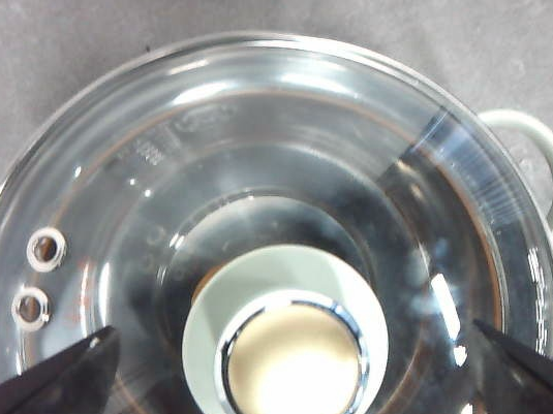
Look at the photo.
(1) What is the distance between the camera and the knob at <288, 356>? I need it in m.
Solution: 0.134 metres
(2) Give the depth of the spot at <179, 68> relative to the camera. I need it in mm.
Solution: 192 millimetres
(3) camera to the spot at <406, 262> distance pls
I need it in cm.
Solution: 28.3 centimetres
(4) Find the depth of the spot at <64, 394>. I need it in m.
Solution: 0.084 metres
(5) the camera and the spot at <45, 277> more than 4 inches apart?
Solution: Yes
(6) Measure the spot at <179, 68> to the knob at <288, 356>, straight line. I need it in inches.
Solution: 4.8 inches
